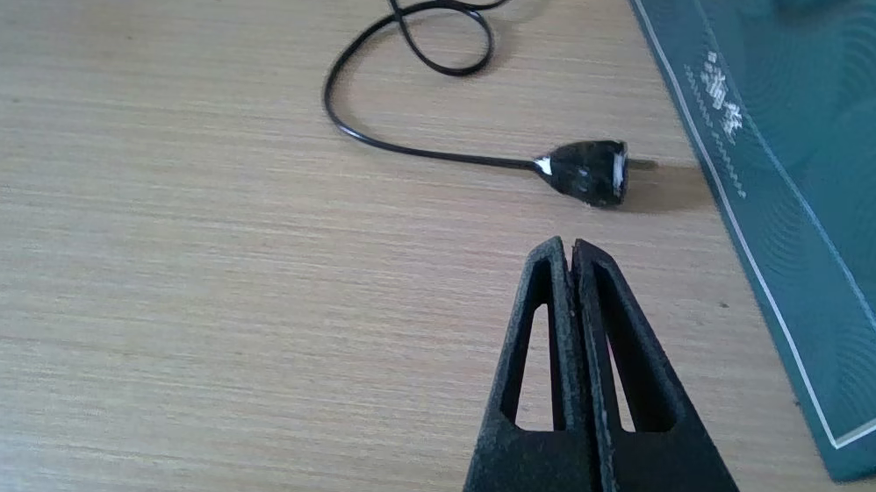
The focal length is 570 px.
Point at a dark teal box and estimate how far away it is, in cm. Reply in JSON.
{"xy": [872, 76], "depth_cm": 16.1}
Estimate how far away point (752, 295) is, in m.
0.24
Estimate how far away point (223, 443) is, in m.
0.21
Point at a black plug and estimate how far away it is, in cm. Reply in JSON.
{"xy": [583, 168], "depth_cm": 25.5}
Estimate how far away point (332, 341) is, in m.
0.23
